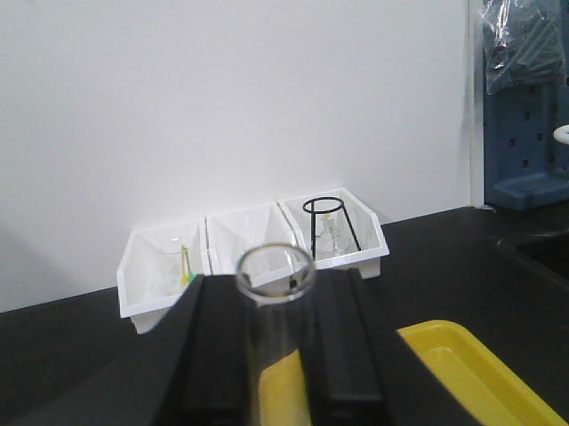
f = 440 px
Q: Quick sanity check: the spot at pixel (429, 19) more than 0.45 metres out from the camera? Answer yes or no.
A: Yes
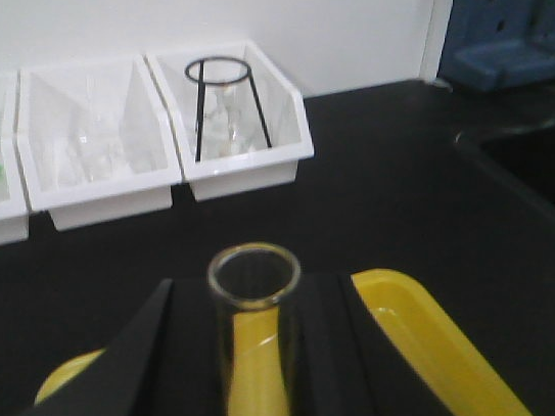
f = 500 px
Q: Quick sanity check: the spot at pixel (100, 156) more than 0.9 metres out from the camera? Answer yes or no.
A: No
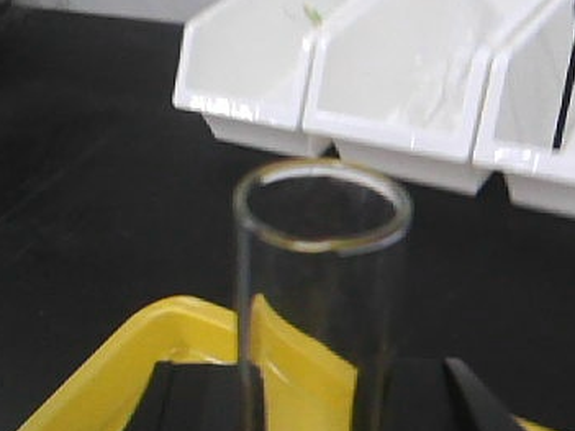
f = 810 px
Q: Quick sanity check: the spot at pixel (274, 25) more than 1 metre out from the camera? Answer yes or no.
A: No
